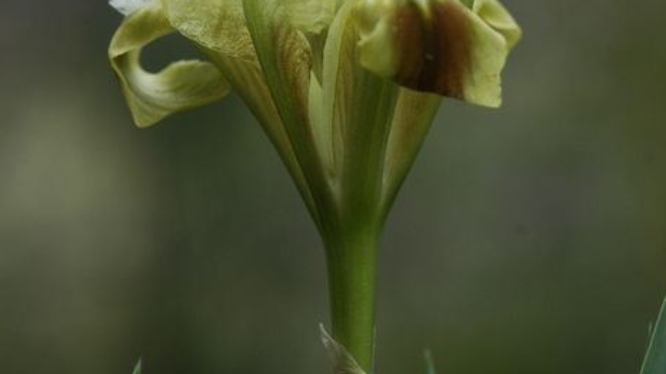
What depth would a depth sensor at the camera report for the fall petal near column 432, row 47?
1) 19 cm
2) 31 cm
1
